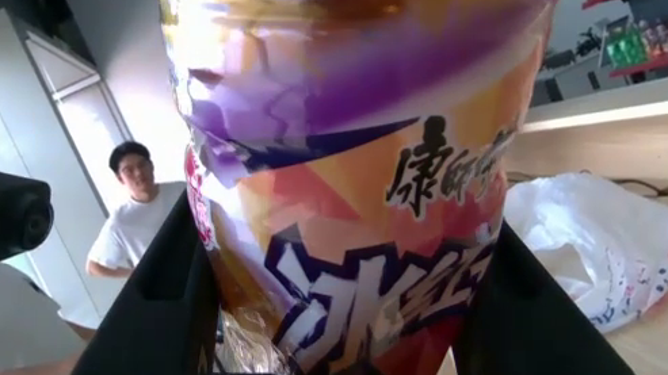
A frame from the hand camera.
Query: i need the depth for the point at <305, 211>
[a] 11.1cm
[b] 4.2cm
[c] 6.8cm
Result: c
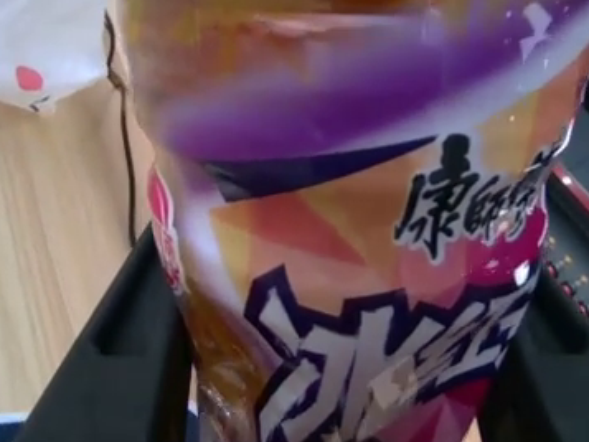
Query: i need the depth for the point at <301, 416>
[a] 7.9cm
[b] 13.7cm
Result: a
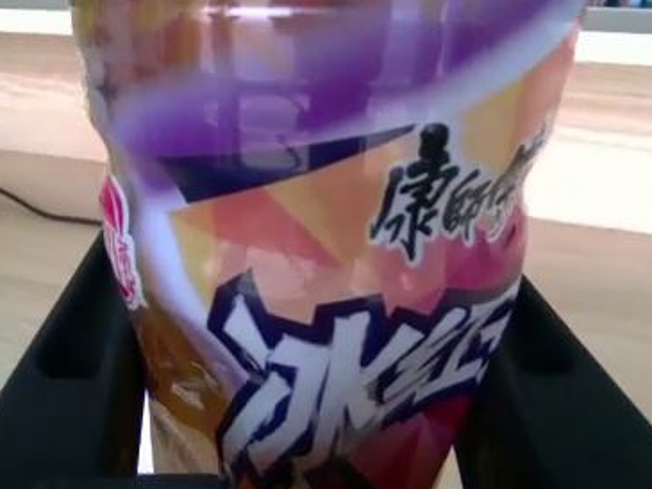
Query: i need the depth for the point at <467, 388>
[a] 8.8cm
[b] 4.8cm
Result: a
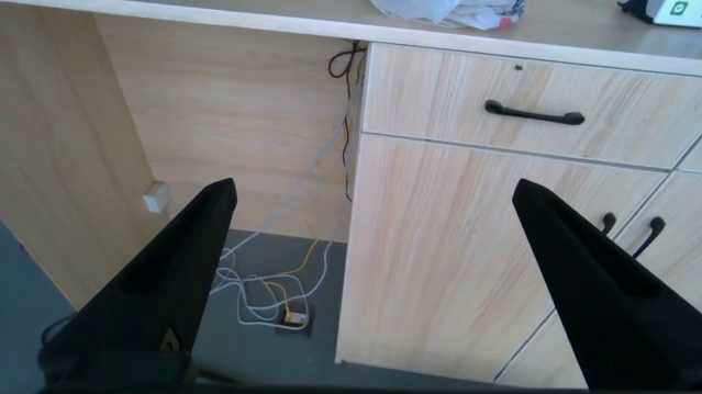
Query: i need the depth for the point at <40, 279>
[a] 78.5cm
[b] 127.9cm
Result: b
